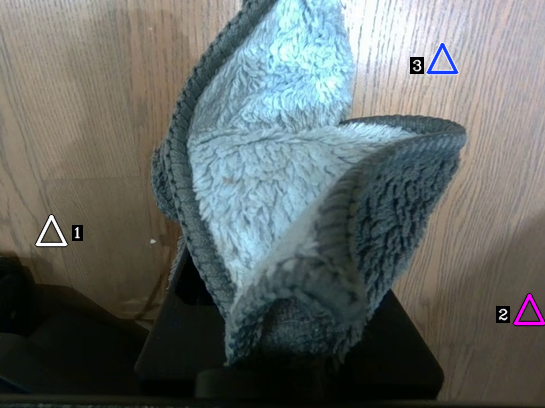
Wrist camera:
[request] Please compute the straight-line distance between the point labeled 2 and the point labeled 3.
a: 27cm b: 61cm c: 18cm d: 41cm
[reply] d
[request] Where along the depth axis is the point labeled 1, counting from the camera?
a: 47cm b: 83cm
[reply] a
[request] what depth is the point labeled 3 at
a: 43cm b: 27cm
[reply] a
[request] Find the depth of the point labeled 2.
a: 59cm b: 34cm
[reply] a
